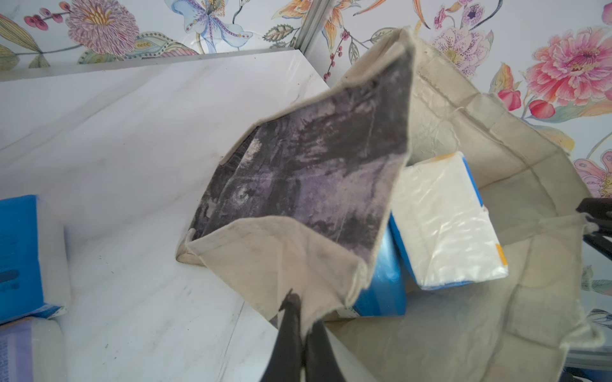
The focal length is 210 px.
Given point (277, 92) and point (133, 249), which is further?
point (277, 92)

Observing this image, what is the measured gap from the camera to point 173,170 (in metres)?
0.32

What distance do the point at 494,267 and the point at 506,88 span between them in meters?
0.45

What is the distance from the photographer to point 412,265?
162 mm

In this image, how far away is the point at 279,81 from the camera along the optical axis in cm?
51.5

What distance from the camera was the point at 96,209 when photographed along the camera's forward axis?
25.6cm

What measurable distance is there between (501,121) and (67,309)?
48.5 cm

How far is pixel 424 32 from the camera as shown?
1.536ft

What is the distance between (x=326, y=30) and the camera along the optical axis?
60.1 centimetres

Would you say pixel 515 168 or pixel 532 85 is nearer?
pixel 515 168

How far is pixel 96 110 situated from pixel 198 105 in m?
0.14

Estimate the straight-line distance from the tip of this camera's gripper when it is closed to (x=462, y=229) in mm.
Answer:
134

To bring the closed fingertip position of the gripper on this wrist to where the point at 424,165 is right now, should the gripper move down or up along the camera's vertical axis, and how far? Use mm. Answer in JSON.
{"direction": "up", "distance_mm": 66}

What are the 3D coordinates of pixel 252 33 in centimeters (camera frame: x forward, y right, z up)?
(52.8, -12.4, 35.1)

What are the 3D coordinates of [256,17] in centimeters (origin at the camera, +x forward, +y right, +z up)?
(50.3, -11.0, 37.0)

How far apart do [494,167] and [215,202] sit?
339 mm

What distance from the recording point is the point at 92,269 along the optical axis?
9.12 inches

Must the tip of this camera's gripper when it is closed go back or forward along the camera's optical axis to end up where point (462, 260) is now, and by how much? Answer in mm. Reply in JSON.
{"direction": "forward", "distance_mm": 57}

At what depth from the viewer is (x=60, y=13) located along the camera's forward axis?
11.47 inches

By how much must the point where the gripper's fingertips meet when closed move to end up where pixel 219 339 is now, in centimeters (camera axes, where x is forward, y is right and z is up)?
(16.1, -10.0, -12.1)

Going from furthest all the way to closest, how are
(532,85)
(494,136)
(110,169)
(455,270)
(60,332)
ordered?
1. (532,85)
2. (110,169)
3. (494,136)
4. (60,332)
5. (455,270)

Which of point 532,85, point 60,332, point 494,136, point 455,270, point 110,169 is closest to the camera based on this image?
point 455,270

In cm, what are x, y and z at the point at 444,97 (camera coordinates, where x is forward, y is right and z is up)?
(25.4, 16.8, 9.8)

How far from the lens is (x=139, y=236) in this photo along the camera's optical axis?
26.4cm

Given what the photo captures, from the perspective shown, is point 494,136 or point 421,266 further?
point 494,136

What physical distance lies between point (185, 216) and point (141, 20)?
12.82 inches

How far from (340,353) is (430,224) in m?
0.14
